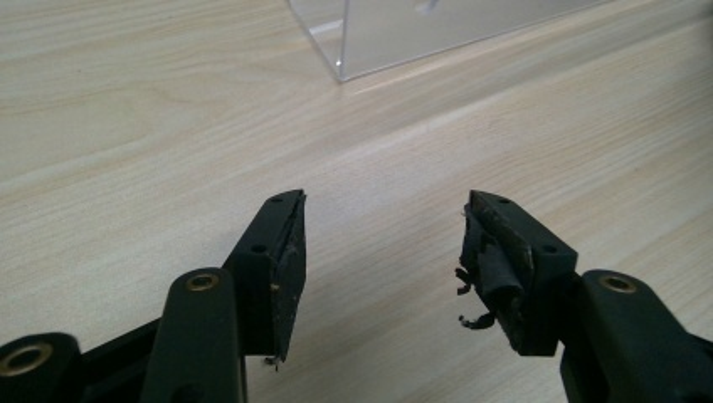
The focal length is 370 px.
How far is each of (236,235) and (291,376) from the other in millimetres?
52

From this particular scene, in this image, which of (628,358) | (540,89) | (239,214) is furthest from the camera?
(540,89)

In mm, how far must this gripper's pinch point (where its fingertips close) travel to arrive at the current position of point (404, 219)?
31

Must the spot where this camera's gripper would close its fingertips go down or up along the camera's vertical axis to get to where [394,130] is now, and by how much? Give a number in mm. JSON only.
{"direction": "up", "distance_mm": 38}

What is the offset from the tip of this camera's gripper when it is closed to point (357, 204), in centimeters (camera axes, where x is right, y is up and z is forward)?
(-1.0, 0.5, 3.1)

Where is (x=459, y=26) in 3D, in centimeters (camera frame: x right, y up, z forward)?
(5.3, 8.9, 18.4)

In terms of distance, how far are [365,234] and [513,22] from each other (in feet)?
0.501

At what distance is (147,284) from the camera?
0.122m

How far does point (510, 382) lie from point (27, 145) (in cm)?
19.7

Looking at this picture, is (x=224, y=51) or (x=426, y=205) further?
(x=224, y=51)

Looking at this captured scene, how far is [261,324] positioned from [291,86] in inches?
4.84

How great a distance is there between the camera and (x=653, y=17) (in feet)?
0.719

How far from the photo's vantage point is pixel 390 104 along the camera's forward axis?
16.9 centimetres

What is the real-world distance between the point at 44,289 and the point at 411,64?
174mm

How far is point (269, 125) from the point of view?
15.7 cm

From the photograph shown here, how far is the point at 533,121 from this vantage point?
0.567 ft

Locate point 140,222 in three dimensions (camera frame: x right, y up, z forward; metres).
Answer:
(-0.078, -0.008, 0.131)

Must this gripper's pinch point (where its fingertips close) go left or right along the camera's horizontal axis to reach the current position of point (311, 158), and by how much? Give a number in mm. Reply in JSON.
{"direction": "left", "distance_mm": 28}

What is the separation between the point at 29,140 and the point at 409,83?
16.1 centimetres

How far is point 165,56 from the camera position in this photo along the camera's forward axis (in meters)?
0.169

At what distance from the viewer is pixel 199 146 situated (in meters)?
0.148

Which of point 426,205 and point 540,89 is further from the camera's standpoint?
point 540,89

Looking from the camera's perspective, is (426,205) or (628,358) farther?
(426,205)

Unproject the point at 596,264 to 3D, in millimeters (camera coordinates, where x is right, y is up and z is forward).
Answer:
(94, -25, 141)

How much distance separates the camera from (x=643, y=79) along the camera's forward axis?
19.4cm

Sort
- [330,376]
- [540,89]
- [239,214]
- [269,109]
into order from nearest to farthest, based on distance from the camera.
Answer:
1. [330,376]
2. [239,214]
3. [269,109]
4. [540,89]

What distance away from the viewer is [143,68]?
164 mm
